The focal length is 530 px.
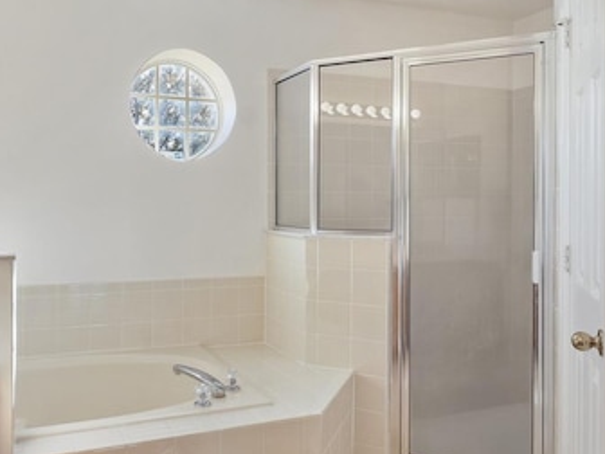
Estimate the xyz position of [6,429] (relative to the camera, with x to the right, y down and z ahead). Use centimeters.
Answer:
(-87, 60, 147)

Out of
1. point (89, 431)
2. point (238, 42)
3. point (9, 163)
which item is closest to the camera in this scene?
point (89, 431)

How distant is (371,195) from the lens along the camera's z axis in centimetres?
274

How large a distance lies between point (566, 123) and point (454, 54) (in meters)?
0.75

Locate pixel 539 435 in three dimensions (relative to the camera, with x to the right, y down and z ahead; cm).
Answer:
(98, 88, 247)

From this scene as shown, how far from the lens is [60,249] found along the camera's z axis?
2541 mm

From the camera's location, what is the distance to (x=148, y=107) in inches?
113

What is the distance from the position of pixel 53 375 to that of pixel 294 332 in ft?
4.00

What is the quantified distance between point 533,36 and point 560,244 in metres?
0.91

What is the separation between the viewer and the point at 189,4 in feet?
9.20

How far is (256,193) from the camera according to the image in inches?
120

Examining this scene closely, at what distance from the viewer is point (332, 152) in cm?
286

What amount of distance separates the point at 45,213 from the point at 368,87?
1748 mm

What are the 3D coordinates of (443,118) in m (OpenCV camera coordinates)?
(0.66, -0.53, 2.66)

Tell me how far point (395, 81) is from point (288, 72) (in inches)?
25.3

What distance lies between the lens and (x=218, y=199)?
2.94m

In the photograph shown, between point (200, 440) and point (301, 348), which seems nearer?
point (200, 440)

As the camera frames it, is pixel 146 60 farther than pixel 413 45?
No

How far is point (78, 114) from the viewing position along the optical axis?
2554 millimetres

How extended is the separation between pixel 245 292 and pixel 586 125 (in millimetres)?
1884

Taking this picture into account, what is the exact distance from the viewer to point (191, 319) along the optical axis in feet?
9.44

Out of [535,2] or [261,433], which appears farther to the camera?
[535,2]

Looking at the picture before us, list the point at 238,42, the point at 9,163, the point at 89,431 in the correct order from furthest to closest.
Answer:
the point at 238,42 → the point at 9,163 → the point at 89,431
